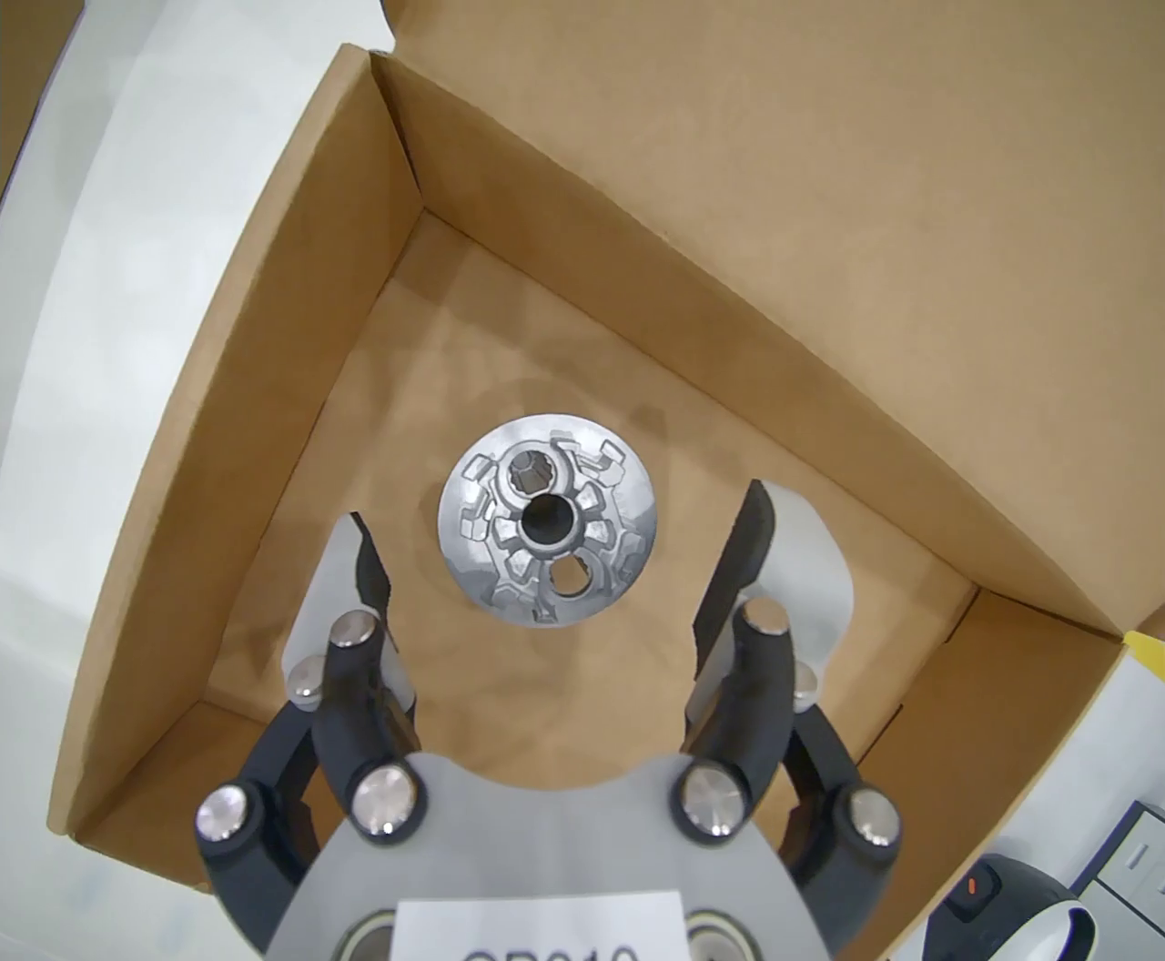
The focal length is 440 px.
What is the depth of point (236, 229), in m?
0.137
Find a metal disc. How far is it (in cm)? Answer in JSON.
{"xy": [546, 520], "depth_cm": 11.2}
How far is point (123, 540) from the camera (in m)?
0.089
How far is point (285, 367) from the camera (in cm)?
11.0
